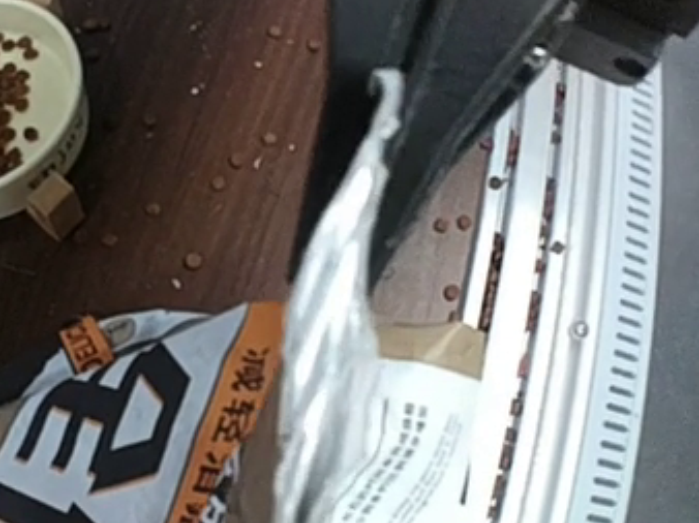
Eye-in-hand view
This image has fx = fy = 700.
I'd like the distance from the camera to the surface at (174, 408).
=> 15.3 centimetres
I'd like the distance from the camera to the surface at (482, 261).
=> 40.7 centimetres
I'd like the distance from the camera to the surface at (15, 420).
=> 16.2 centimetres
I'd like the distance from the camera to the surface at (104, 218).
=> 36.9 centimetres
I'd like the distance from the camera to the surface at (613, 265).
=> 42.4 centimetres
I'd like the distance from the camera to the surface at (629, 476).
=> 38.2 centimetres
